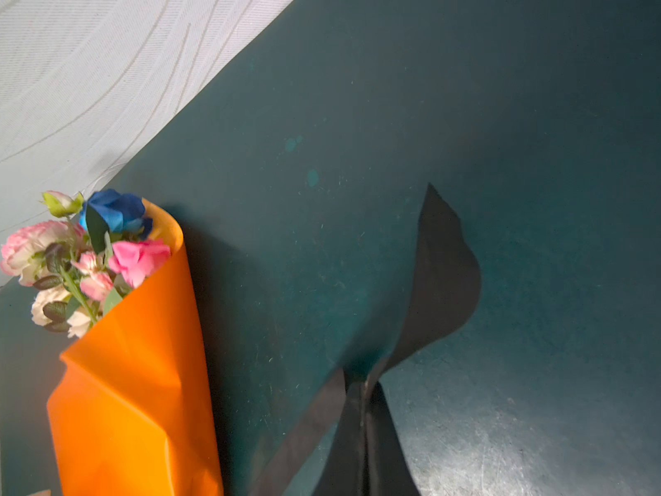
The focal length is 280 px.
What depth does the camera see point x=319, y=28 at in centimetres?
Answer: About 26.9 centimetres from the camera.
How much extra distance from the camera does point x=168, y=39 have compared with point x=341, y=204 in centimetres?
Answer: Point x=168, y=39 is farther by 7.1 centimetres.
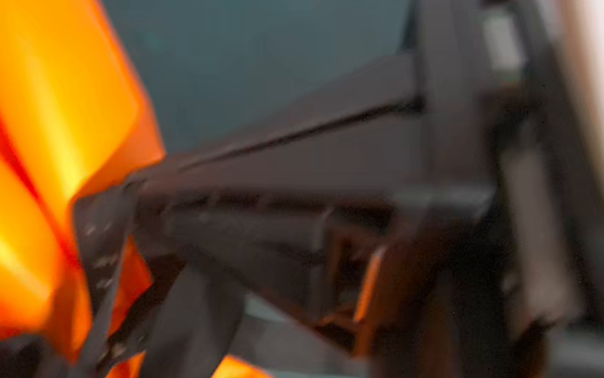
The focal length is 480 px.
What depth does the camera see point x=107, y=90 at in centimetres?
Answer: About 14.7 centimetres from the camera.
How much extra distance from the camera does point x=246, y=139 have compared with point x=582, y=39 in centimetres?
Answer: Point x=246, y=139 is farther by 3.4 centimetres.
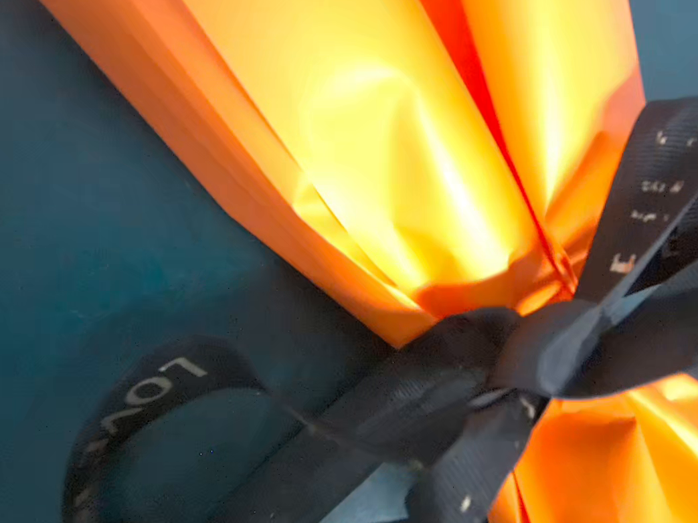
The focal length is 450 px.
What depth does the camera see point x=574, y=242 at in centimetres?
Answer: About 11.7 centimetres from the camera.
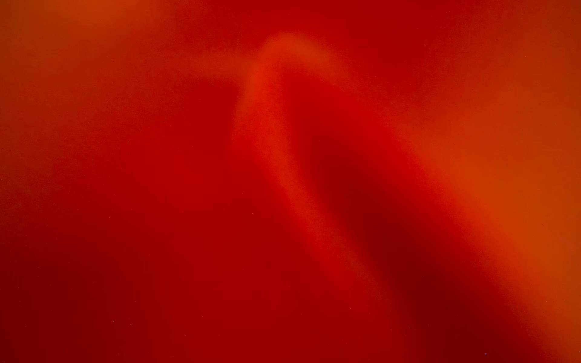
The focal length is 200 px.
What depth does the camera see point x=293, y=330 at in centimetres?
Answer: About 1.5 centimetres from the camera.
